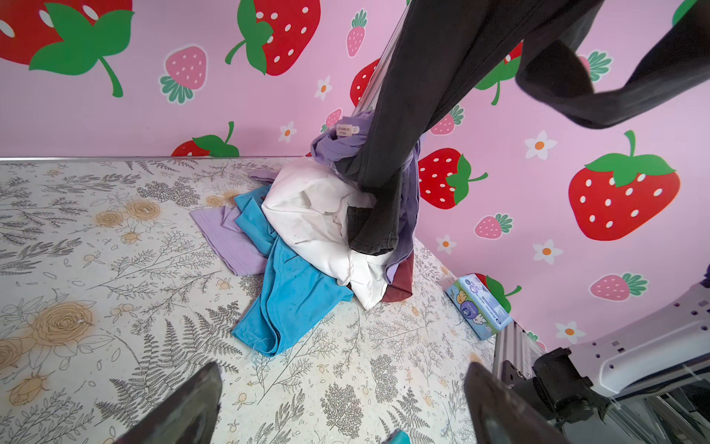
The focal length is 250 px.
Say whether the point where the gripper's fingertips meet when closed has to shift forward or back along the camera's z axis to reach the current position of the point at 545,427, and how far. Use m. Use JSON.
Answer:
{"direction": "back", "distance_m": 0.030}

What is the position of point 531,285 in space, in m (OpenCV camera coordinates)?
(0.521, 0.140, 0.694)

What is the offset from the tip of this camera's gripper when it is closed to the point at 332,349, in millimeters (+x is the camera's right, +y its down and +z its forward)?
(-18, 115, 282)

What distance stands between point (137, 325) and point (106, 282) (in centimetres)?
6.3

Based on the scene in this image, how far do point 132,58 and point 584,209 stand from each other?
3.017 feet

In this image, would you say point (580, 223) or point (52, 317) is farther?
point (580, 223)

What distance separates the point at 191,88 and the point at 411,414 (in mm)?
607

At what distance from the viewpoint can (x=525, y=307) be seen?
0.715m

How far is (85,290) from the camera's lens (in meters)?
0.272

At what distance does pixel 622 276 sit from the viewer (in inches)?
23.08

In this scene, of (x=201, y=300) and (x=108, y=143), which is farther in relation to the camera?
(x=108, y=143)

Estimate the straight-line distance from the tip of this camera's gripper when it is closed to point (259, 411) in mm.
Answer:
249

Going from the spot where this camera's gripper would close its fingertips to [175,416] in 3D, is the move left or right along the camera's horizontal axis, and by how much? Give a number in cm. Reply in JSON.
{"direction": "left", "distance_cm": 4.5}

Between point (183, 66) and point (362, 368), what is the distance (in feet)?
1.731

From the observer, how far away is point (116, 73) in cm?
34.2

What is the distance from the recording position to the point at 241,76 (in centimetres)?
47.4

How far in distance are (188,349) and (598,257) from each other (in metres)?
0.858

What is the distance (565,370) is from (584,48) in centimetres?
60.8

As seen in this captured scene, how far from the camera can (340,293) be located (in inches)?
17.06

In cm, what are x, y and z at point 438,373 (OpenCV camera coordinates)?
(16.9, 24.1, 45.1)

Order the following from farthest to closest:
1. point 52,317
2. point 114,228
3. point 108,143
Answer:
point 108,143
point 114,228
point 52,317

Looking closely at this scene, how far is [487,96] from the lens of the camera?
0.641 meters

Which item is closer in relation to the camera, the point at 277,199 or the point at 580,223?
the point at 277,199

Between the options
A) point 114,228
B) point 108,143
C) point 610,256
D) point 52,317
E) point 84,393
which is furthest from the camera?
point 610,256

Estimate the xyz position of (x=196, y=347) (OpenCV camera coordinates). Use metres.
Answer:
(-0.174, 0.125, 0.289)

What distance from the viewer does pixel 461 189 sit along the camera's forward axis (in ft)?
2.401

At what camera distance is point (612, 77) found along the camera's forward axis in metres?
0.516
